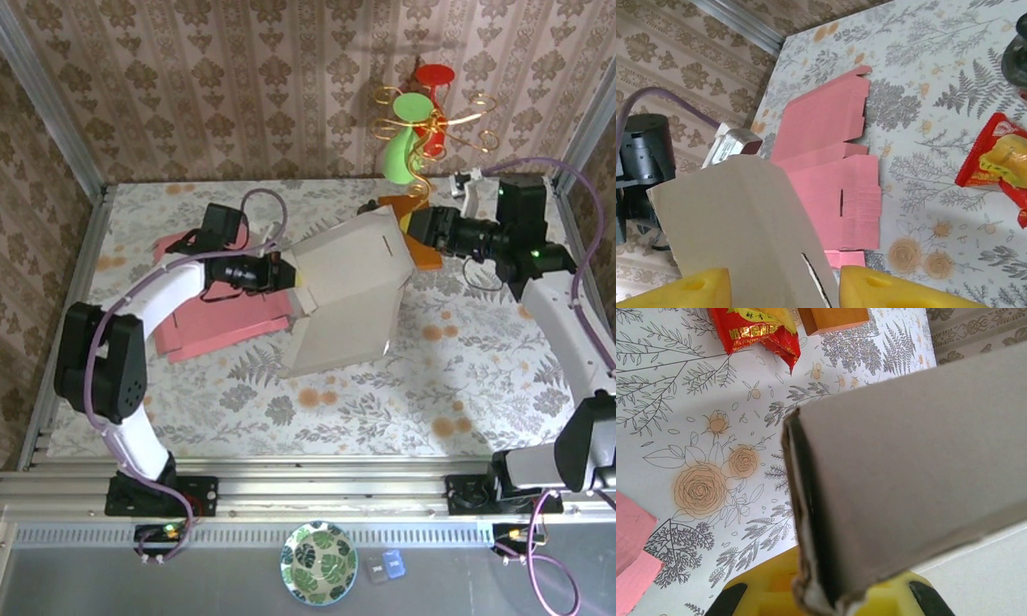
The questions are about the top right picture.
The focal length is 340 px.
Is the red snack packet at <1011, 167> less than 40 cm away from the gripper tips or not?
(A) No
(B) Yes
B
